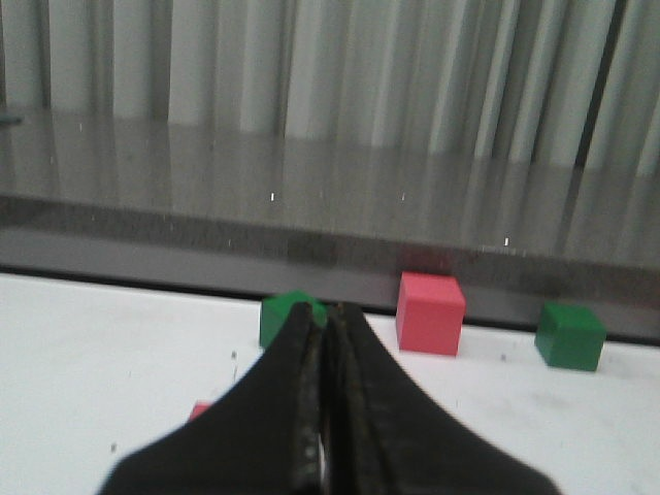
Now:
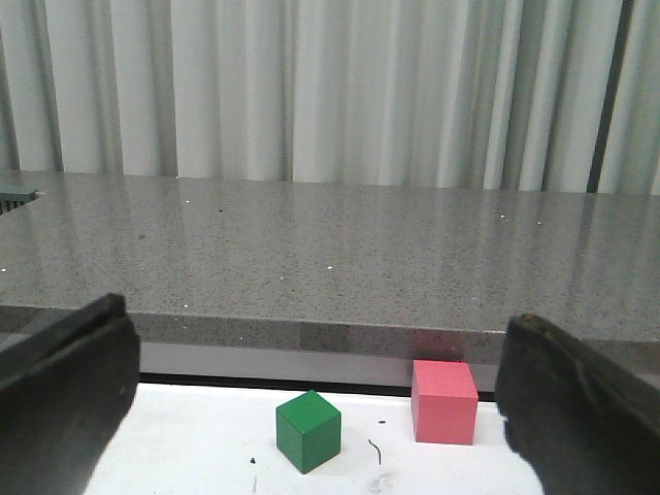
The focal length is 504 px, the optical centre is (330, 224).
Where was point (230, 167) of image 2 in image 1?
[222, 118]
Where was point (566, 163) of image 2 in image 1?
[557, 136]
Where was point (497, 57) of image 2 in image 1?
[498, 23]
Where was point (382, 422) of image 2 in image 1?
hidden
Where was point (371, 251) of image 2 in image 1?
[363, 187]
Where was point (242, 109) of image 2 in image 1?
[239, 57]
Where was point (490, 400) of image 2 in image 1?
[475, 322]
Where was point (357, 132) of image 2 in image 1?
[353, 91]
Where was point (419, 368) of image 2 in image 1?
[407, 278]
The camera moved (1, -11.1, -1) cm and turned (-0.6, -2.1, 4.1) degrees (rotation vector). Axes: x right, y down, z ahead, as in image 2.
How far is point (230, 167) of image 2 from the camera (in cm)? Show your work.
Same point in image 1: (222, 118)
Lens distortion: small
Corrected for the turn = (222, 118) rotated by (0.6, 2.1, -4.1) degrees = (234, 121)
Disparity in y = 121 - 167 = -46 px
Pixels from centre = 121 - 224 = -103 px
Depth = (focal length * move down - pixels from centre * move ahead) / disparity = (504 * (-11.1) - (-103) * (-1)) / (-46) = (-5594.4 - 103) / (-46) = -5697.4 / (-46) = 123.9 cm
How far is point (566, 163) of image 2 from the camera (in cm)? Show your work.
Same point in image 1: (557, 136)
Lens distortion: small
Corrected for the turn = (557, 136) rotated by (0.6, 2.1, -4.1) degrees = (573, 112)
Disparity in y = 112 - 163 = -51 px
Pixels from centre = 112 - 224 = -112 px
Depth = (focal length * move down - pixels from centre * move ahead) / disparity = (504 * (-11.1) - (-112) * (-1)) / (-51) = (-5594.4 - 112) / (-51) = -5706.4 / (-51) = 111.9 cm
